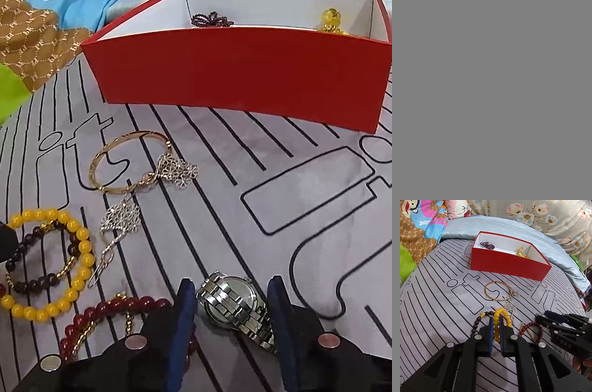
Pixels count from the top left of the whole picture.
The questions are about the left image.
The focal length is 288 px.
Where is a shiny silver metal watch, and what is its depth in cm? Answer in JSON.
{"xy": [230, 304], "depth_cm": 11.8}
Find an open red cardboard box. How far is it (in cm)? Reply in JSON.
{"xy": [239, 77], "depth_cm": 16.9}
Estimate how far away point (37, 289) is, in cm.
14.2
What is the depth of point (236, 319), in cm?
11.7
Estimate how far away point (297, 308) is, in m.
0.097
